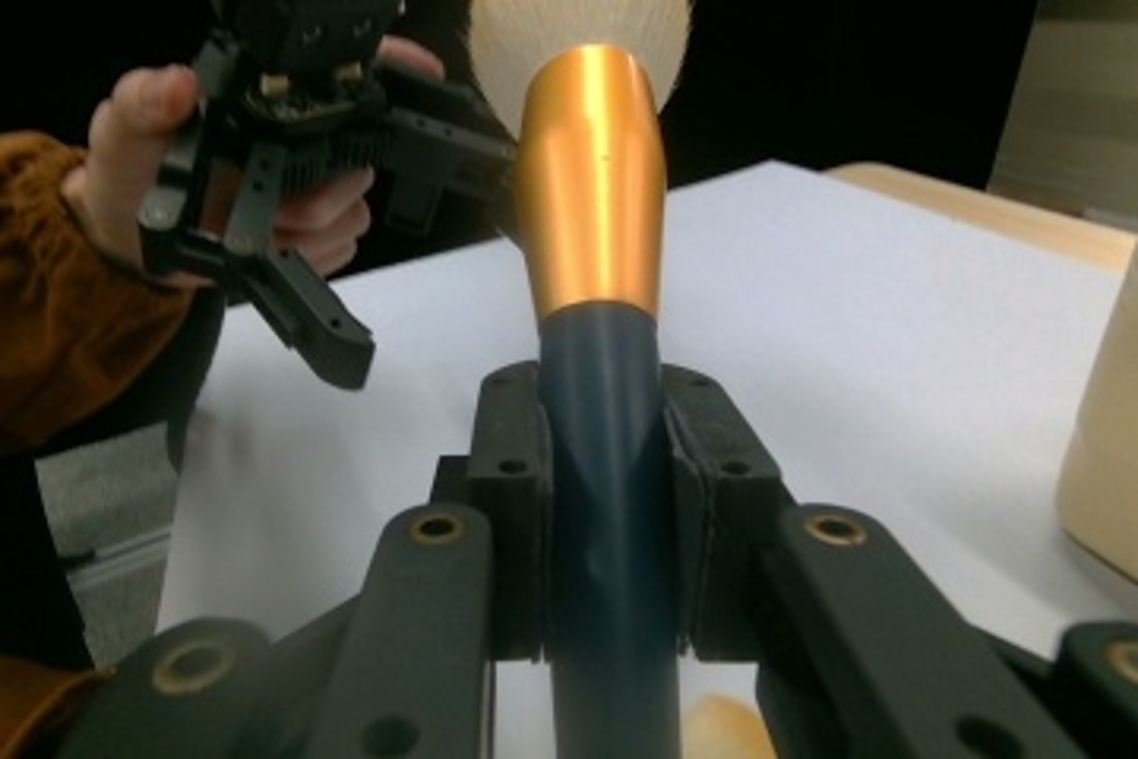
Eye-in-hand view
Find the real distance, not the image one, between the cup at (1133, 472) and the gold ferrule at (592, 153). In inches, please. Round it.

8

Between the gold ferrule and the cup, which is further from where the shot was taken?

cup

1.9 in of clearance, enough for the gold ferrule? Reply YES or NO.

YES

